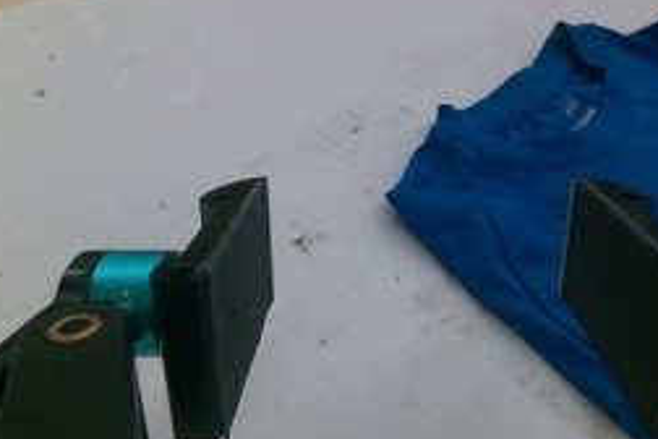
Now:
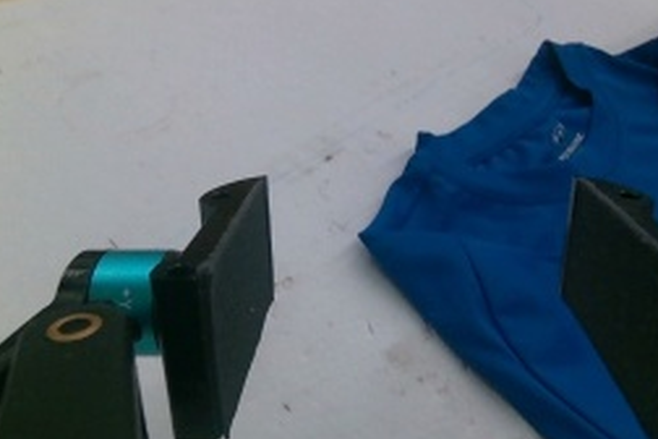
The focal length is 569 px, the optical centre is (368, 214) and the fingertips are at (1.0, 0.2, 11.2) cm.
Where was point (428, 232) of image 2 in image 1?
[450, 191]
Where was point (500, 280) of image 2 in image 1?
[517, 234]
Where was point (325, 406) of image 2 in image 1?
[357, 342]
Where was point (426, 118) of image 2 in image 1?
[446, 94]
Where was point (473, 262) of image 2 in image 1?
[492, 218]
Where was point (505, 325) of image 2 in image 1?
[521, 272]
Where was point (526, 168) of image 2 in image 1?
[541, 137]
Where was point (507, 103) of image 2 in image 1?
[523, 80]
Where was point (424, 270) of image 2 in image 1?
[446, 225]
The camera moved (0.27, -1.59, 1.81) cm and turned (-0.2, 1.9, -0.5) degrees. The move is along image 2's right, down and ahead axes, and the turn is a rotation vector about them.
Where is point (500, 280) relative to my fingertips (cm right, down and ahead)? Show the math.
Match in image 1: (517, 234)
Lens distortion: small
With the camera's turn undone = (517, 234) rotated by (0.2, -1.9, 0.5) degrees = (497, 233)
Parallax in y = 233 − 280 = -47 px
Pixels from centre = 233 − 214 = 19 px
Depth = (focal length × move down − pixels from centre × move ahead) / parallax = (569 × (-1.59) − 19 × 1.81) / (-47) = (-904.71 − 34.39) / (-47) = -939.1 / (-47) = 20.0 cm
Right of the camera = (x − centre x) × depth / focal length = (500 − 368) × 20.0 / 569 = 4.6 cm
Down from the camera = (y − centre y) × depth / focal length = (280 − 214) × 20.0 / 569 = 2.3 cm
Offset = (right, down, depth) − fingertips = (4.6, 2.3, 20.0) − (1.0, 0.2, 11.2) = (3.6, 2.1, 8.8) cm
Between the fingers? no
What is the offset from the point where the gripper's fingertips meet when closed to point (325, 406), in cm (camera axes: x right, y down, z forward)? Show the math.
Match in image 1: (357, 342)
Lens distortion: small
With the camera's turn undone = (357, 342) rotated by (0.2, -1.9, 0.5) degrees = (337, 340)
Parallax in y = 340 − 406 = -66 px
Pixels from centre = 340 − 214 = 126 px
Depth = (focal length × move down − pixels from centre × move ahead) / parallax = (569 × (-1.59) − 126 × 1.81) / (-66) = (-904.71 − 228.06) / (-66) = -1132.77 / (-66) = 17.2 cm
Right of the camera = (x − centre x) × depth / focal length = (325 − 368) × 17.2 / 569 = -1.3 cm
Down from the camera = (y − centre y) × depth / focal length = (406 − 214) × 17.2 / 569 = 5.8 cm
Offset = (right, down, depth) − fingertips = (-1.3, 5.8, 17.2) − (1.0, 0.2, 11.2) = (-2.3, 5.6, 6.0) cm
Between the fingers? no
